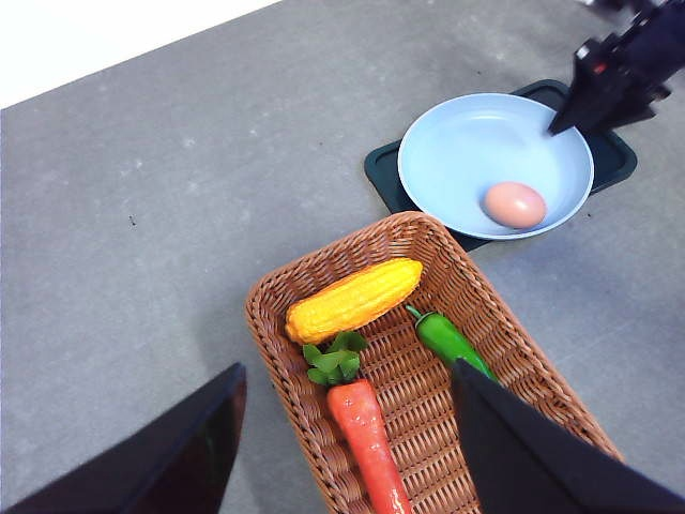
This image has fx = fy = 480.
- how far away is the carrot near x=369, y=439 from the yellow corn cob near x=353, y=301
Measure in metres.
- It comes to 0.115 m.
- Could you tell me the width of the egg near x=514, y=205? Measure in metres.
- About 0.062 m.
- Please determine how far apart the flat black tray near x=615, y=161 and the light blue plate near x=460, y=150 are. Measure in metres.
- approx 0.173 m
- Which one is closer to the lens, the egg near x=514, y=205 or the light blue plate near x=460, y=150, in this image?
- Should be the egg.
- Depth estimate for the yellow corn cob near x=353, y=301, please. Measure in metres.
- Depth: 0.430 m.
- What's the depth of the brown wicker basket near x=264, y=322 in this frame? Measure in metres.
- The camera is 0.425 m from the brown wicker basket near x=264, y=322.
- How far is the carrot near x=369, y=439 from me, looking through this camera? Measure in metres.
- Somewhere near 0.384 m.
